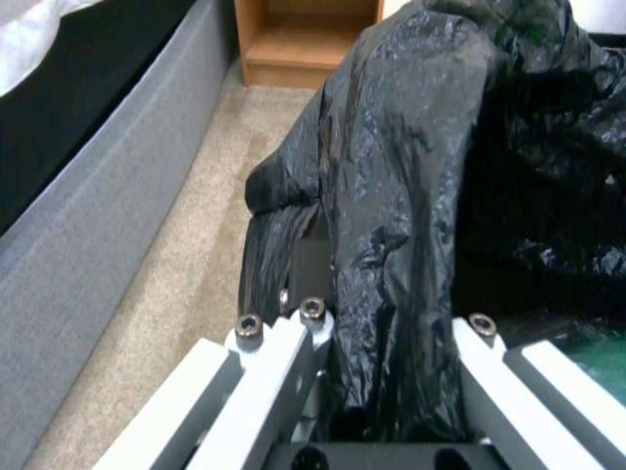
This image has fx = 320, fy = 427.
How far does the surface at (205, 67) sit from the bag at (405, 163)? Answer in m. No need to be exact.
~0.83 m
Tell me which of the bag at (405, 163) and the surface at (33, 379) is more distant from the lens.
the surface at (33, 379)
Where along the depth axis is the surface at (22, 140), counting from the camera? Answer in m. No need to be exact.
~0.40 m
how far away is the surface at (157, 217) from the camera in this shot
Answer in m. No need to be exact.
~0.64 m
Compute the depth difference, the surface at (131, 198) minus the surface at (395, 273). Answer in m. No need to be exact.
~0.47 m
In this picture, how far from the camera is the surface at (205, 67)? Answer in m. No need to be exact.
~0.81 m
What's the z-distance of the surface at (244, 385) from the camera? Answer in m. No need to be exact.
~0.07 m
